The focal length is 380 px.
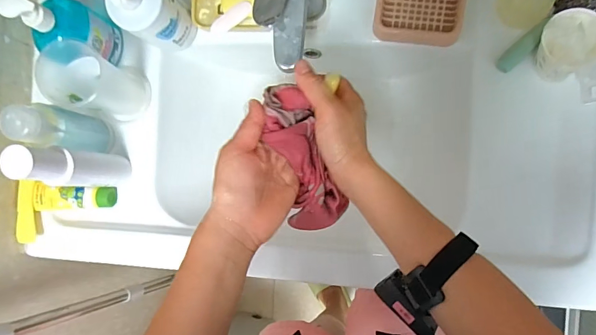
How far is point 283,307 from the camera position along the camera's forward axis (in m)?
1.325

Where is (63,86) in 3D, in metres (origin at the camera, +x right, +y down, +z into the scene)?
(-0.325, -0.111, 0.587)

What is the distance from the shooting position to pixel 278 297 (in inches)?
53.03

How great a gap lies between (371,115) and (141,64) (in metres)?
0.398

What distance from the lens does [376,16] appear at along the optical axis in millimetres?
554

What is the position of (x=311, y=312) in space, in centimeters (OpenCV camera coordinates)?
(5.0, 49.1, 125.5)

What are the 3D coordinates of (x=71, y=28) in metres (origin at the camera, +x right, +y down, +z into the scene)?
(-0.327, -0.200, 0.616)

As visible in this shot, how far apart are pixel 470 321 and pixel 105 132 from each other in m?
0.595

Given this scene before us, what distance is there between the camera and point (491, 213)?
530 millimetres

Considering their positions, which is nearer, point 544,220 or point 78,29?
point 544,220

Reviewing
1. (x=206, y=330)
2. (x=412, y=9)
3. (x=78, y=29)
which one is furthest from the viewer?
(x=78, y=29)

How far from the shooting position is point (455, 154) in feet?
1.850

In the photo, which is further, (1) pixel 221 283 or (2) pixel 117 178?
(2) pixel 117 178

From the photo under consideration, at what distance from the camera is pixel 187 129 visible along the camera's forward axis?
69.1 centimetres

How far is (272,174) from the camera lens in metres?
0.377

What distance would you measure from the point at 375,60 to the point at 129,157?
1.488 feet

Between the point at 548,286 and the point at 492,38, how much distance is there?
0.360 m

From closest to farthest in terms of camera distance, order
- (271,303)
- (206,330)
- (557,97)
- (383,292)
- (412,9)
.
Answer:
(206,330) → (383,292) → (557,97) → (412,9) → (271,303)

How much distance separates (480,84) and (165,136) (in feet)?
1.643

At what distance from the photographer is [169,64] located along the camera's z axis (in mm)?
667

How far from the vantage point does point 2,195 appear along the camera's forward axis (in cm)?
63.0

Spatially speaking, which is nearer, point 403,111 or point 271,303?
point 403,111

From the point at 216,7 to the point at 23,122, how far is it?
307mm
